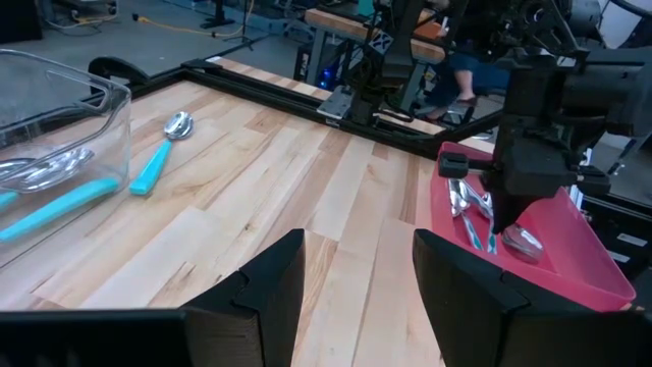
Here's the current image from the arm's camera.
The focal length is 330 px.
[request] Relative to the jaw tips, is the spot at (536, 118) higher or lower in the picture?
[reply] higher
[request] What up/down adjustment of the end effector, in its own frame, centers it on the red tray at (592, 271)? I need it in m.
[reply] down 0.174 metres
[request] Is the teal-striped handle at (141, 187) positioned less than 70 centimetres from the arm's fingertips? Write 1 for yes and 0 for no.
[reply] 1
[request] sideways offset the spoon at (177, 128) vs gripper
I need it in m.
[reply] left 0.232 metres
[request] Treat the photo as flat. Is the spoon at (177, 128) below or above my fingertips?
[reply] above
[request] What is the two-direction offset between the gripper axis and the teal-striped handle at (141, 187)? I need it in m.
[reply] left 0.219 metres; down 0.069 metres
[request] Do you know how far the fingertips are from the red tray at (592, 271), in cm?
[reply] 42.3 centimetres
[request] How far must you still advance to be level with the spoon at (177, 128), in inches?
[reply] 15.0 inches
